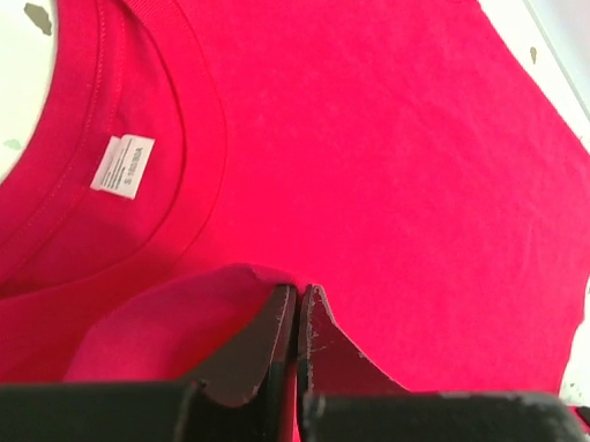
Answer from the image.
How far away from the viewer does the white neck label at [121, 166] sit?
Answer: Roughly 18.4 centimeters
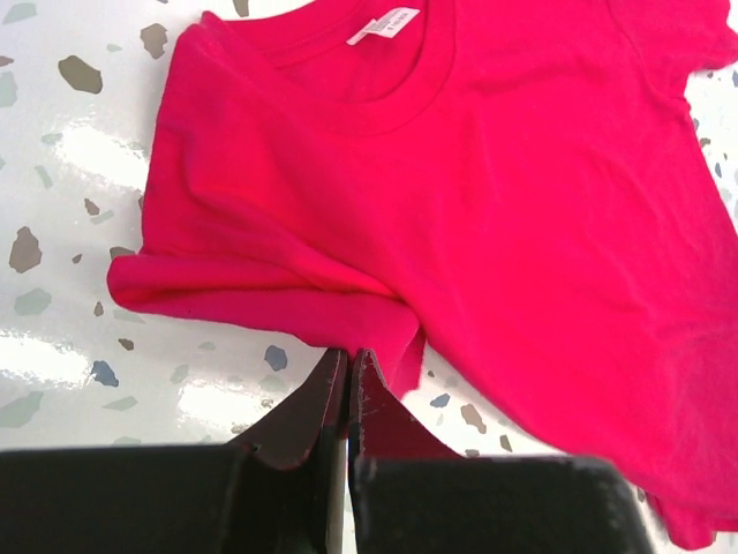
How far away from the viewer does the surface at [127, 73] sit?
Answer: Roughly 21.9 centimeters
